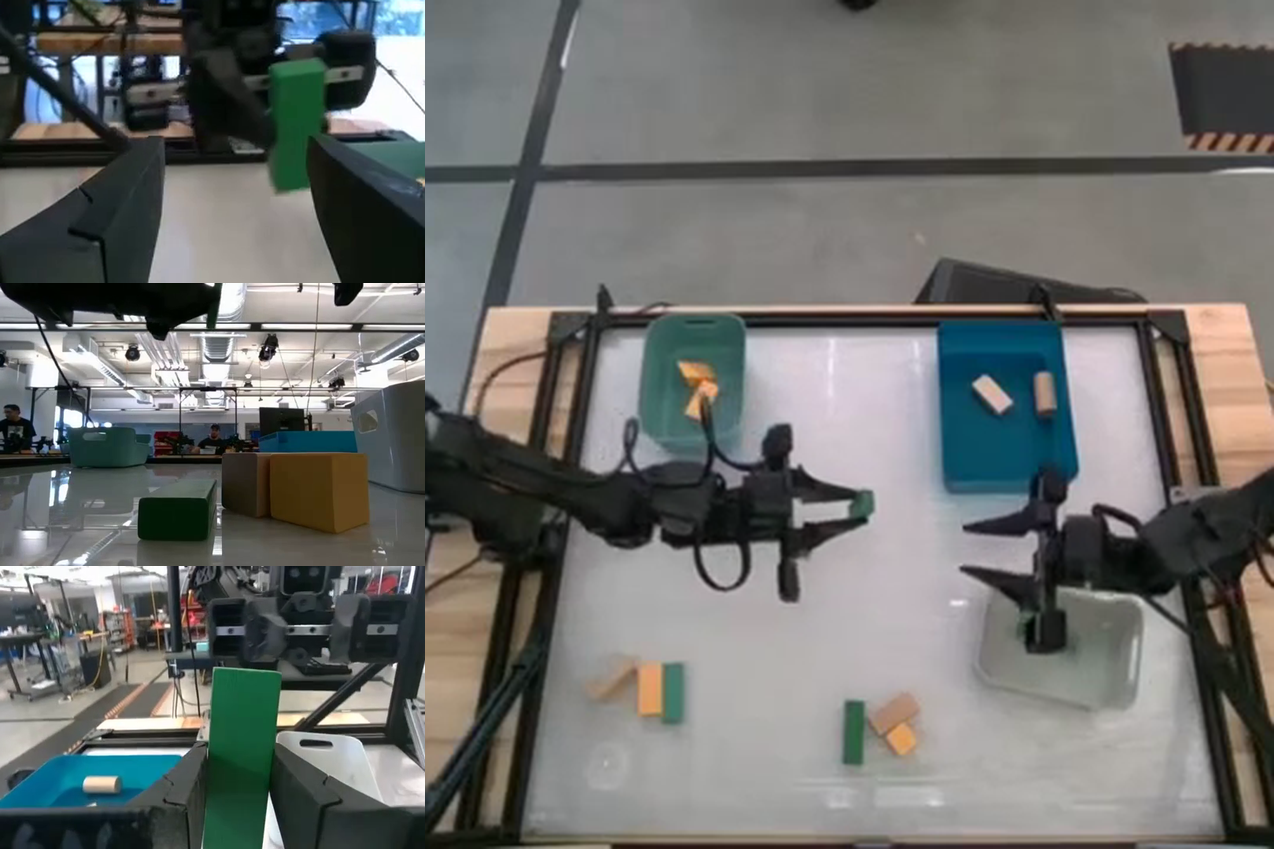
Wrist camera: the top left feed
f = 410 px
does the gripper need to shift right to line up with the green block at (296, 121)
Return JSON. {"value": true}
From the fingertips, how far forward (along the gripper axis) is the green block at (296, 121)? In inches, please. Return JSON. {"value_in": 3.8}
